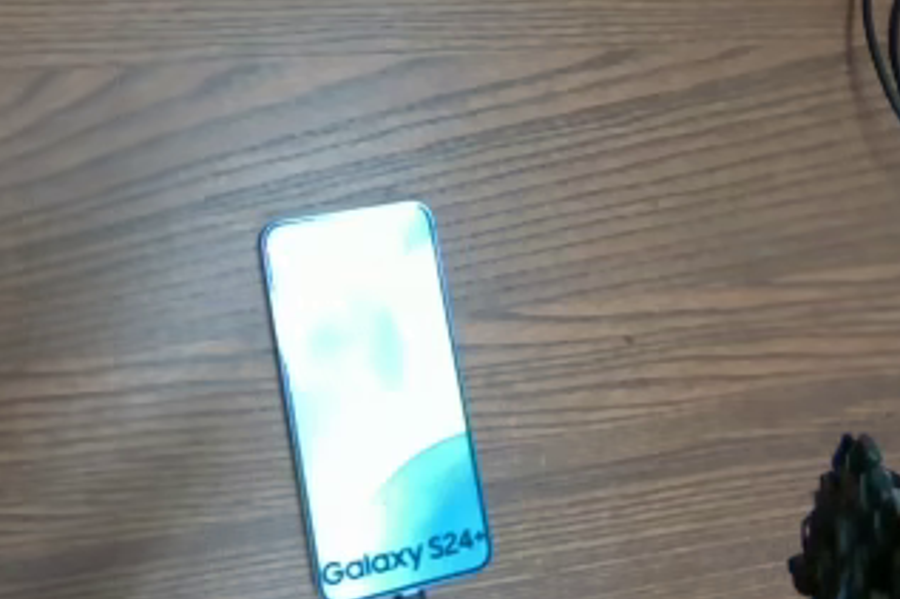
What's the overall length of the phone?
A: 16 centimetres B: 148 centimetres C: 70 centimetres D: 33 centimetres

A

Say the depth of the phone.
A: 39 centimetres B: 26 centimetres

A

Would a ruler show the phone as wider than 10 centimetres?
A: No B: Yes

A

